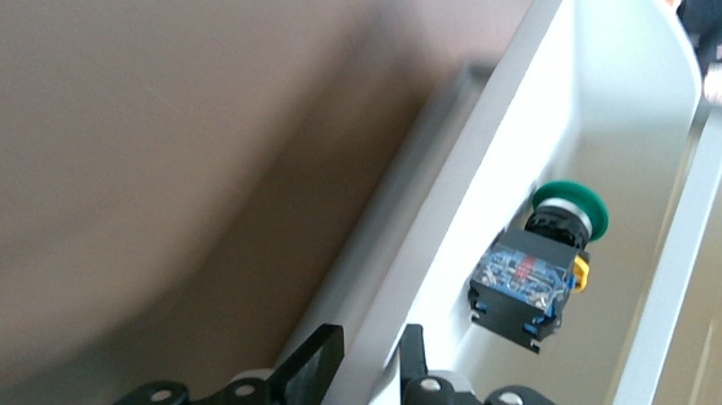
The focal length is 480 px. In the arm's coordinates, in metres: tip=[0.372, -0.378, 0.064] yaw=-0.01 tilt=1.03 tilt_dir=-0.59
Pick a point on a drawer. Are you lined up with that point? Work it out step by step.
Drawer: pixel (626, 165)
Going straight down, the gripper lands at: (240, 269)
Error right in the picture: about 0.168 m
Error up in the picture: about 0.004 m
Picture right, in the arm's axes = (cos(yaw), sin(yaw)) = (cos(-0.01), sin(-0.01)) = (1.000, -0.010)
Picture up, in the arm's axes = (-sin(yaw), cos(yaw)) = (0.010, 1.000)
Move = error right * picture right + error up * picture up = 0.168 * (1.000, -0.010) + 0.004 * (0.010, 1.000) = (0.168, 0.002) m
Goal = tip + move = (0.372, -0.378) + (0.168, 0.002) = (0.540, -0.376) m
Distance to move = sqrt(0.168^2 + 0.002^2) = 0.168 m
Lined up (within 0.02 m)? 0.168 >= 0.02, so no
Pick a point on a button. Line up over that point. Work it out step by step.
Button: pixel (539, 270)
Going straight down, the gripper lands at: (240, 269)
Error right in the picture: about 0.076 m
Error up in the picture: about -0.006 m
Picture right, in the arm's axes = (cos(yaw), sin(yaw)) = (cos(-0.01), sin(-0.01)) = (1.000, -0.010)
Picture up, in the arm's axes = (-sin(yaw), cos(yaw)) = (0.010, 1.000)
Move = error right * picture right + error up * picture up = 0.076 * (1.000, -0.010) + (-0.006) * (0.010, 1.000) = (0.076, -0.007) m
Goal = tip + move = (0.372, -0.378) + (0.076, -0.007) = (0.448, -0.385) m
Distance to move = sqrt(0.076^2 + (-0.007)^2) = 0.076 m
Already lined up (within 0.02 m)? 0.076 >= 0.02, so no
